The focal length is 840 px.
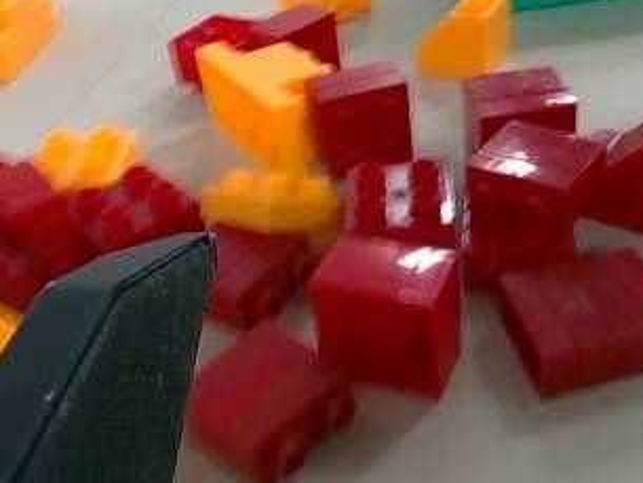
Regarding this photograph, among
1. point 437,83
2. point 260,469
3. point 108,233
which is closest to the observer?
point 260,469

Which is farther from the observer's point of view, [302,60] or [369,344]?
[302,60]

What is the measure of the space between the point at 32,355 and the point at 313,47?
29.7 cm

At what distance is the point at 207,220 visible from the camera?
0.260m

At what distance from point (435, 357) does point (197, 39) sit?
0.723 ft

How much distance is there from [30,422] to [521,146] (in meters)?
0.194

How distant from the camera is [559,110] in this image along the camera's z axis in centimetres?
26.2

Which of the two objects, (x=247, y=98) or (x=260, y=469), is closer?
(x=260, y=469)

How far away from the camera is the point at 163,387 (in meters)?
0.088

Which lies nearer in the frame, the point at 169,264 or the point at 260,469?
the point at 169,264

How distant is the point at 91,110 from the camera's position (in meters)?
0.379

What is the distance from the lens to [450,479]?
0.624ft

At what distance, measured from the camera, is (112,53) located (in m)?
0.429

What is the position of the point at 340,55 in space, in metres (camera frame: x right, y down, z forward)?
(0.009, -0.083, 0.369)

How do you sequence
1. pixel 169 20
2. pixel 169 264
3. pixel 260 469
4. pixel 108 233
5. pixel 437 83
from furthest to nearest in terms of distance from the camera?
1. pixel 169 20
2. pixel 437 83
3. pixel 108 233
4. pixel 260 469
5. pixel 169 264

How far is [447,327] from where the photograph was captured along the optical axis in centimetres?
20.2

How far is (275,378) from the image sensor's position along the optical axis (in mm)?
200

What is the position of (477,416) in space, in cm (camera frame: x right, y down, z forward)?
(3.8, 4.3, 20.3)

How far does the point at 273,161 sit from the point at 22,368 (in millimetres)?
230

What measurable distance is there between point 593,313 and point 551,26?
225mm

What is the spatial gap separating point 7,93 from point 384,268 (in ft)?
0.896

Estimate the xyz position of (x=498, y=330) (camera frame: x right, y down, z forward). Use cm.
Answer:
(4.8, 2.4, 22.3)

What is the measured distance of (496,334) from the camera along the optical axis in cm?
22.2
